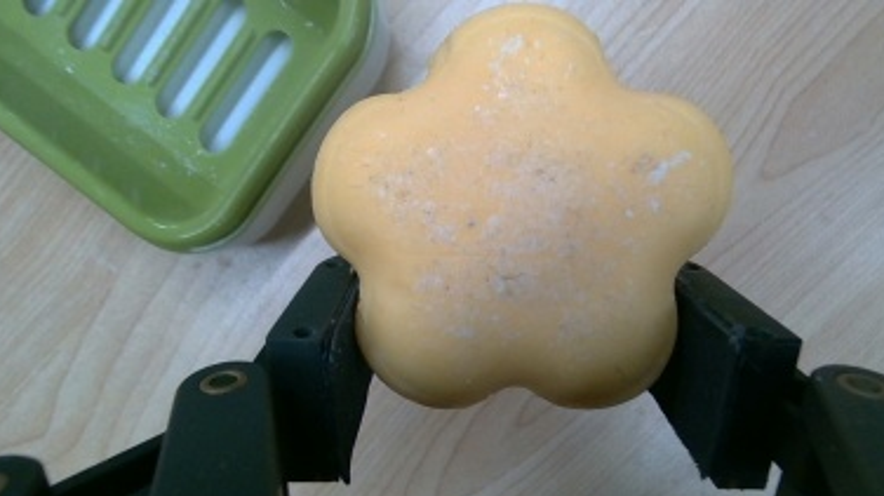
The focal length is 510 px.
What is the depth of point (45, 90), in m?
0.15
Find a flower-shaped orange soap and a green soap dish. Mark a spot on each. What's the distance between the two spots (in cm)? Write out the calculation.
Flower-shaped orange soap: at (520, 182), depth ≈ 7.1 cm
Green soap dish: at (175, 99), depth ≈ 15.8 cm
Gap across the image ≈ 10.5 cm
Depth gap = 15.8 - 7.1 = 8.7 cm
Straight-line distance = sqrt(gap across the image^2 + depth gap^2) = sqrt(10.5^2 + 8.7^2) = 13.6 cm
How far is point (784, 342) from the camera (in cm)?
6.8
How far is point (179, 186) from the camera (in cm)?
15.1
